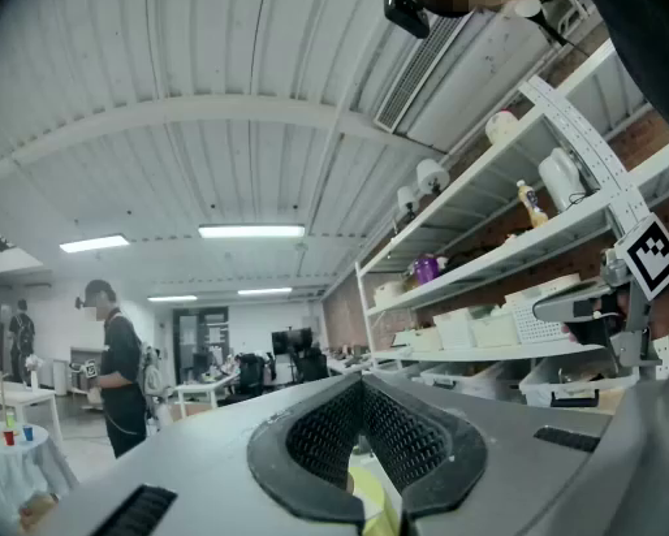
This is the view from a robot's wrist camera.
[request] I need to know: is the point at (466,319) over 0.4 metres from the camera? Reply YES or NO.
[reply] YES.
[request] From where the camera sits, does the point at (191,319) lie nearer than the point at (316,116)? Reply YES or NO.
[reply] NO.
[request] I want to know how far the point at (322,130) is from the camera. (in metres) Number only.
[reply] 1.59
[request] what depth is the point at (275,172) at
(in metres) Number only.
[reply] 1.96
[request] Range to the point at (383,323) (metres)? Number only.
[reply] 2.88
